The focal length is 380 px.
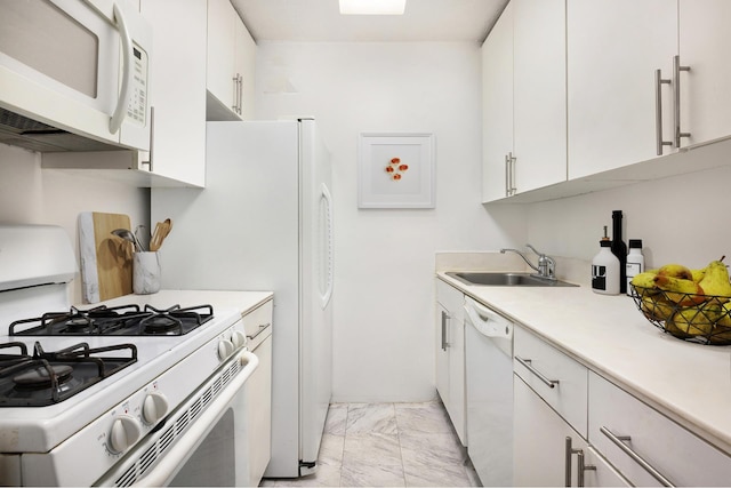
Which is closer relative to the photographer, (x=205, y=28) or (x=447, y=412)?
(x=205, y=28)

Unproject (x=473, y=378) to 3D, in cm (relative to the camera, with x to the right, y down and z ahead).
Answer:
(47, 59, 166)

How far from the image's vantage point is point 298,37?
8.16 ft

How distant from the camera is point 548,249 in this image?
2307 millimetres

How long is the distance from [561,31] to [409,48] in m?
1.29

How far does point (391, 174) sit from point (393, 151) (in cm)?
16

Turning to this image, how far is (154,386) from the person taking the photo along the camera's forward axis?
734 mm

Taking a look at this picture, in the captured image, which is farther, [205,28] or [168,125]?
[205,28]

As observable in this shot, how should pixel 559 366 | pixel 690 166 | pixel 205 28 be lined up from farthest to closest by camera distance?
pixel 205 28
pixel 690 166
pixel 559 366

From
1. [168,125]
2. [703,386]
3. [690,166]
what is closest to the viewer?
[703,386]

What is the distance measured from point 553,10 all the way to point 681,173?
31.6 inches

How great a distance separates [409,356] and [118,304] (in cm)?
175

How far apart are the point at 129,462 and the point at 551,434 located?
0.93 metres

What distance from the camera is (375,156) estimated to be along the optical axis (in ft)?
8.36

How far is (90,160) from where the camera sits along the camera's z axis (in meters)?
1.23

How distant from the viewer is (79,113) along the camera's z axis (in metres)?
0.90

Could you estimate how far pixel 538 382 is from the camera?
1029mm

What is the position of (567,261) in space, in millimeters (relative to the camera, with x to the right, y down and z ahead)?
(1095, 93, 2057)

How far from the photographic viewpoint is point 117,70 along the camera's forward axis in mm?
1025

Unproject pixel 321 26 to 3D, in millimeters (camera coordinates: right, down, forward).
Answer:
(-276, -1360, 2373)

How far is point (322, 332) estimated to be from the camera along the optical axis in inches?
79.4

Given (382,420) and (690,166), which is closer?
(690,166)

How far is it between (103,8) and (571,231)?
2156 mm
